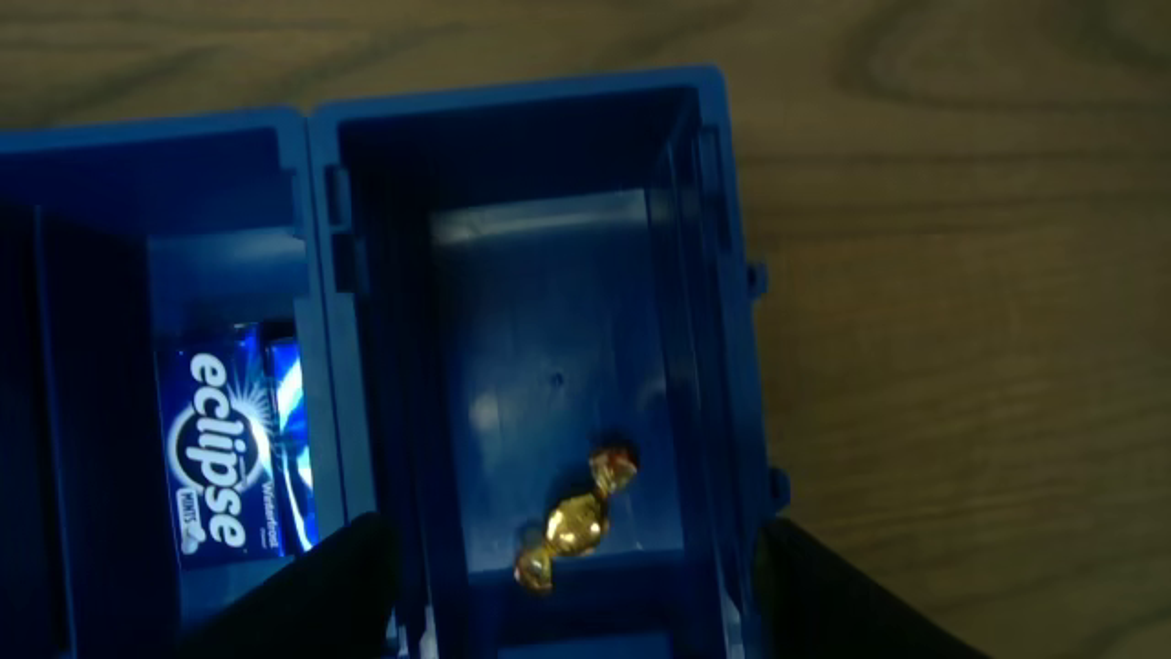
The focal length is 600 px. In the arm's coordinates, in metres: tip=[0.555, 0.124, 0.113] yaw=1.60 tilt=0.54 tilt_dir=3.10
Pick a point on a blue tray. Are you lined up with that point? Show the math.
Blue tray: at (734, 330)
Where the gripper would land: (571, 432)
Gap right in the picture ≈ 0.037 m
Gap up in the picture ≈ 0.035 m
Picture right, in the arm's axes = (cos(yaw), sin(yaw)) = (cos(1.60), sin(1.60)) = (-0.029, 1.000)
Picture up, in the arm's axes = (-sin(yaw), cos(yaw)) = (-1.000, -0.029)
Move = gap right · picture right + gap up · picture up = 0.037 · (-0.029, 1.000) + 0.035 · (-1.000, -0.029) = (-0.036, 0.036) m
Goal = tip + move = (0.555, 0.124) + (-0.036, 0.036) = (0.519, 0.160) m
Distance to move = √((-0.036)² + 0.036²) = 0.051 m
Lined up (within 0.02 m)? 0.051 ≥ 0.02, so no
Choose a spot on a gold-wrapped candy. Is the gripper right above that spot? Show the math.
Gold-wrapped candy: at (584, 518)
Where the gripper would land: (571, 432)
Gap right in the picture ≈ 0.005 m
Gap up in the picture ≈ -0.029 m
Picture right, in the arm's axes = (cos(yaw), sin(yaw)) = (cos(1.60), sin(1.60)) = (-0.029, 1.000)
Picture up, in the arm's axes = (-sin(yaw), cos(yaw)) = (-1.000, -0.029)
Move = gap right · picture right + gap up · picture up = 0.005 · (-0.029, 1.000) + (-0.029) · (-1.000, -0.029) = (0.029, 0.006) m
Goal = tip + move = (0.555, 0.124) + (0.029, 0.006) = (0.584, 0.130) m
Distance to move = √(0.029² + 0.006²) = 0.030 m
Lined up (within 0.02 m)? 0.030 ≥ 0.02, so no
